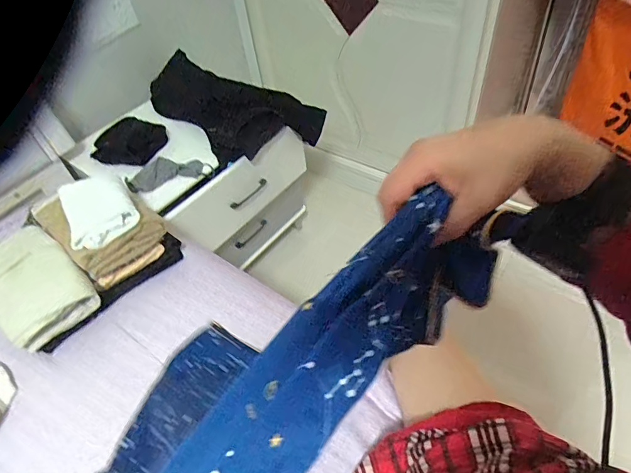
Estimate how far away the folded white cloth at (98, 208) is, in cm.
80.9
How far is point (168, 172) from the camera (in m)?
0.995
